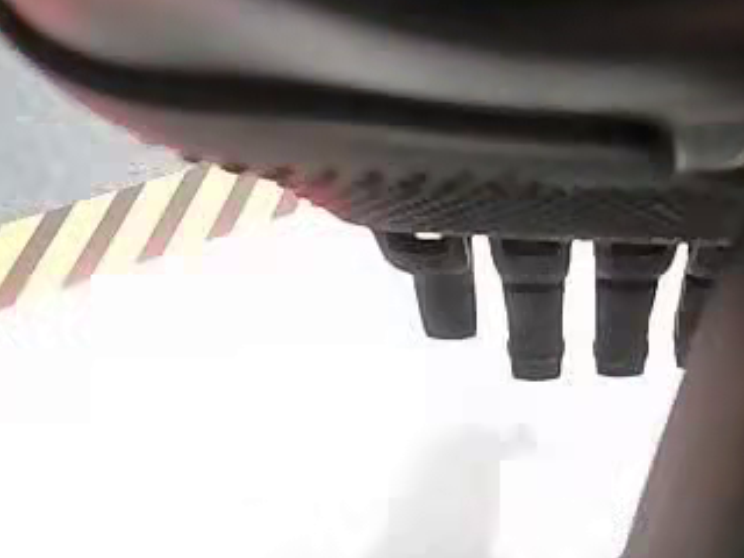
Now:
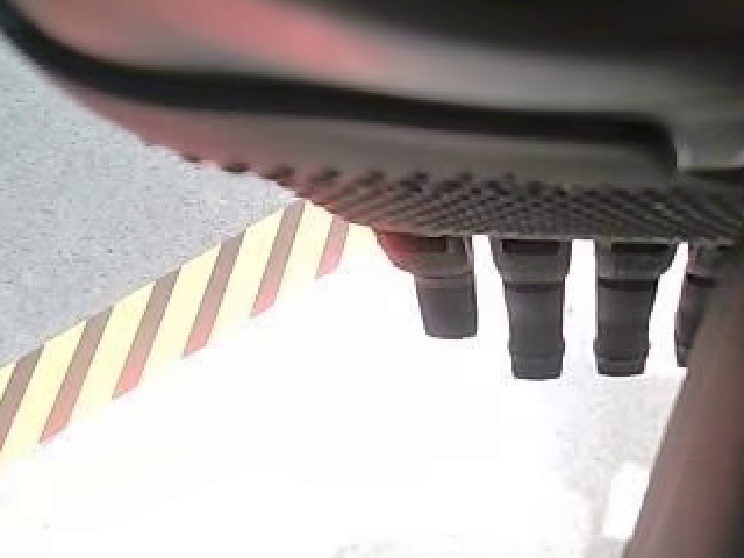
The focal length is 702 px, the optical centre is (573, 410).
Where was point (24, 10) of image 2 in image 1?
on the gripper
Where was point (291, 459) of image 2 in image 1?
out of view
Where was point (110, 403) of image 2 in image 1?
out of view
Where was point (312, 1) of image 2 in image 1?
on the gripper
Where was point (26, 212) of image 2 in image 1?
out of view
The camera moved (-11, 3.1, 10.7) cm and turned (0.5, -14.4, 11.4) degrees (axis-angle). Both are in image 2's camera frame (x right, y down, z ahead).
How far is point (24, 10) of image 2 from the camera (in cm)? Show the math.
Same point in image 1: it moves with the camera, so can't triangulate
Estimated depth ≈ 5.6 cm
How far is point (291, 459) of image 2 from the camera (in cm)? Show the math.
Same point in image 1: out of view, so can't triangulate
Estimated depth ≈ 51.5 cm
